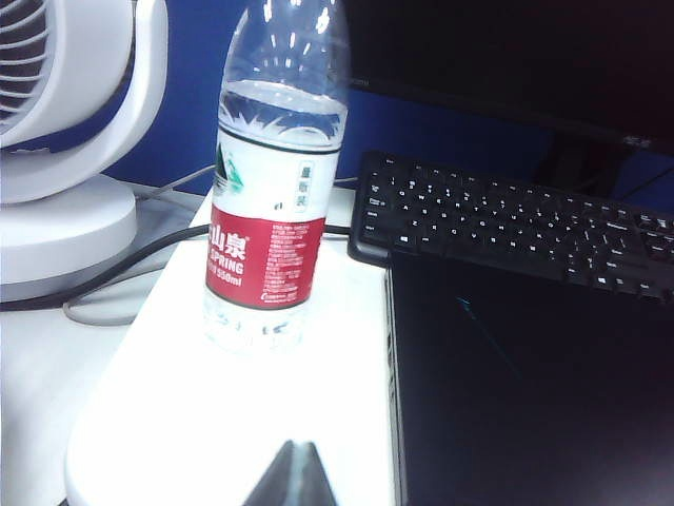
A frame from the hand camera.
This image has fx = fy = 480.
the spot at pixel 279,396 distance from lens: 0.259 m.
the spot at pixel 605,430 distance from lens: 0.250 m.
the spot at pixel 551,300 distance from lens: 0.369 m.
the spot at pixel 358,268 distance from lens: 0.418 m.
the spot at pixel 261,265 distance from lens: 0.254 m.
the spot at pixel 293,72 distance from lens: 0.222 m.
